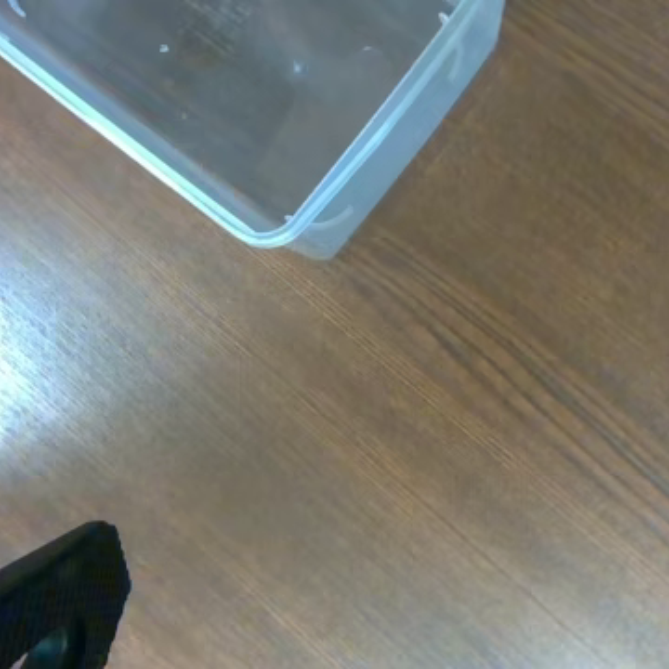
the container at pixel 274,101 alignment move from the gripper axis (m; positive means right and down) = -0.080, -0.048
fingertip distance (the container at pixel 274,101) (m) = 0.320
